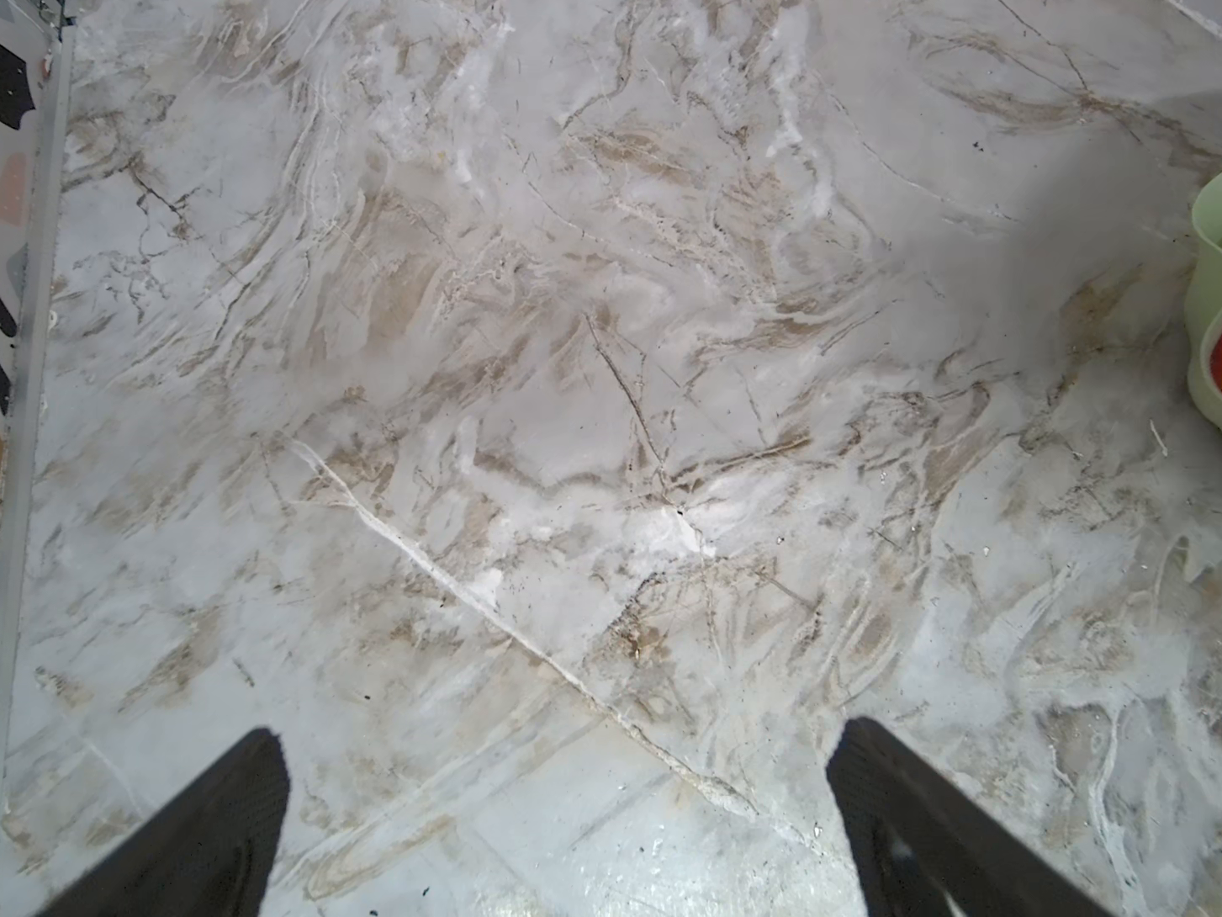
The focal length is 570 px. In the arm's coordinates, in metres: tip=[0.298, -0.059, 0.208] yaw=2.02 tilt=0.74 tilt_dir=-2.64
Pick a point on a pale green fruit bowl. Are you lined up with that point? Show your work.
Pale green fruit bowl: pixel (1221, 207)
Going straight down, the gripper lands at: (573, 658)
Offset right in the image ~ 0.309 m
Offset up in the image ~ 0.191 m
Image right, in the arm's axes = (cos(yaw), sin(yaw)) = (cos(2.02), sin(2.02)) = (-0.434, 0.901)
Image up, in the arm's axes = (-sin(yaw), cos(yaw)) = (-0.901, -0.434)
Move = offset right * image right + offset up * image up = 0.309 * (-0.434, 0.901) + 0.191 * (-0.901, -0.434) = (-0.306, 0.196) m
Target = tip + move = (0.298, -0.059) + (-0.306, 0.196) = (-0.008, 0.137) m
Length of the move = sqrt((-0.306)**2 + 0.196**2) = 0.363 m
Lined up (within 0.02 m)? 0.363 >= 0.02, so no
